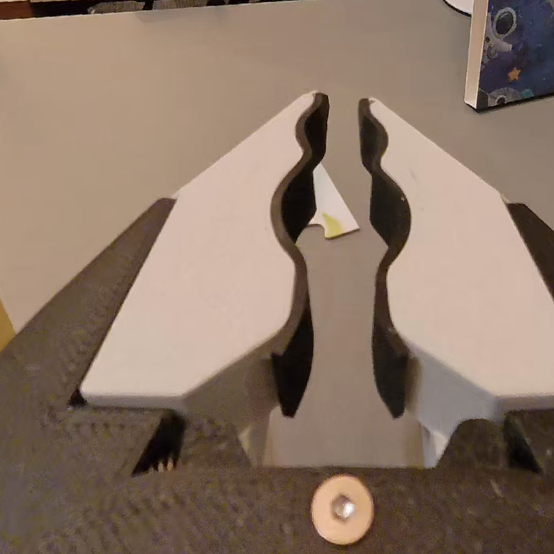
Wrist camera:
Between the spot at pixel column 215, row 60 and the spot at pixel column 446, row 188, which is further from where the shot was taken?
spot at pixel column 215, row 60
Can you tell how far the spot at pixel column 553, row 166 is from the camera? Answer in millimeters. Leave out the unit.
256
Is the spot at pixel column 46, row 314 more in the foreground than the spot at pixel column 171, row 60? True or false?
True.
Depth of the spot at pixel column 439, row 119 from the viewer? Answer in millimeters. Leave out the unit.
275
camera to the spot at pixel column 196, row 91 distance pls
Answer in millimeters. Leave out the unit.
283
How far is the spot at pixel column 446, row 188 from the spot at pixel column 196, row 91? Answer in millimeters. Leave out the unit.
222
